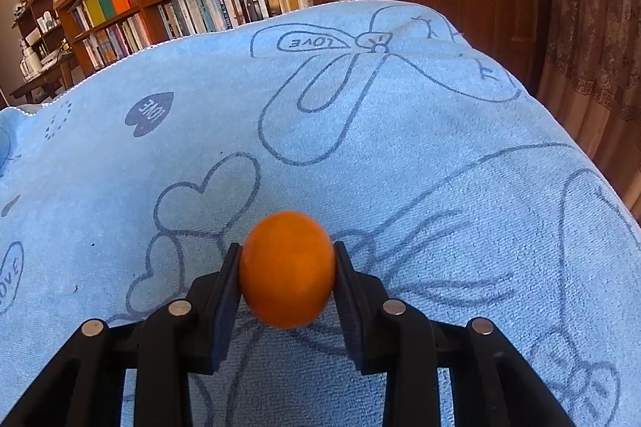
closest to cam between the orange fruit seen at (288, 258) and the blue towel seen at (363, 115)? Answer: The orange fruit, it seems.
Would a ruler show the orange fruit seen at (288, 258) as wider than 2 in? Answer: No
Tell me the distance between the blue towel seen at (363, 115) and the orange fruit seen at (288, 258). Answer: I get 5.5 in.
